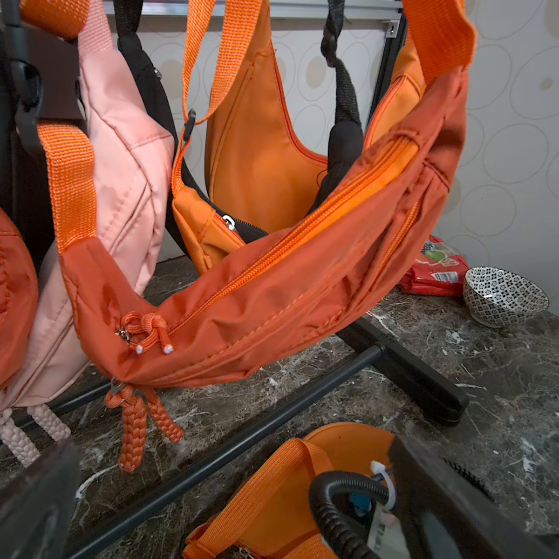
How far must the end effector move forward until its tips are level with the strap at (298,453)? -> about 158 millimeters
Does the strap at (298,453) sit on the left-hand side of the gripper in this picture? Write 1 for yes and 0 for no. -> 0
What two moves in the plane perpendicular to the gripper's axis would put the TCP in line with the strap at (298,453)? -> right by 69 millimeters, down by 219 millimeters
